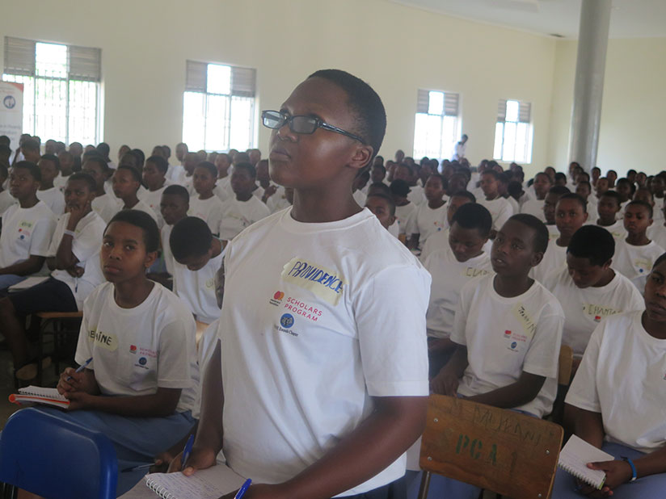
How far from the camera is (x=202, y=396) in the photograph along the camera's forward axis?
1370mm

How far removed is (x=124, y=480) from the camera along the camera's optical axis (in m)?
2.13

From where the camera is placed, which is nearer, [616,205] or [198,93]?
[616,205]

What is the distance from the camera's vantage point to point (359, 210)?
1.24 meters

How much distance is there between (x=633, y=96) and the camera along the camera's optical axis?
18.1 meters

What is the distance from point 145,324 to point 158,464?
21.2 inches

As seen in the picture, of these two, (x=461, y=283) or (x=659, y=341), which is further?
(x=461, y=283)

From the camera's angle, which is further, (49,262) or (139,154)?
(139,154)

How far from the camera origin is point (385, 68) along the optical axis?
15883 mm

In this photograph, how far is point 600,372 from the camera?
2320 millimetres

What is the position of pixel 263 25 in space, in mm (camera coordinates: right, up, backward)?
(-1405, 4559, -13609)

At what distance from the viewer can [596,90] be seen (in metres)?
12.1

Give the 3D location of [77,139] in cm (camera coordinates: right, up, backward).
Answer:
(-449, 194, -1175)

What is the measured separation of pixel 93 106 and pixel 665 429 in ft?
37.7

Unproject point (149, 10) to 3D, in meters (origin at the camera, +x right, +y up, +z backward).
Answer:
(-3.30, 4.33, -12.09)

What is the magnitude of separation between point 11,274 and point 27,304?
2.19 ft

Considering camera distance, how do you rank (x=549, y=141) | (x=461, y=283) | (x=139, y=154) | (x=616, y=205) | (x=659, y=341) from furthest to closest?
(x=549, y=141)
(x=139, y=154)
(x=616, y=205)
(x=461, y=283)
(x=659, y=341)

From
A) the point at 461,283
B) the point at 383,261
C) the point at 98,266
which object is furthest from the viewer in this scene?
the point at 98,266

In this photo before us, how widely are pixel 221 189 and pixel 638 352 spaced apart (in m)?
5.47

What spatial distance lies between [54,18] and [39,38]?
0.42m

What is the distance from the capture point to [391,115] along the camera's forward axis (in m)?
16.3

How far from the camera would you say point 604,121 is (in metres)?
18.8

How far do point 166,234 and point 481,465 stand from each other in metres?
3.66
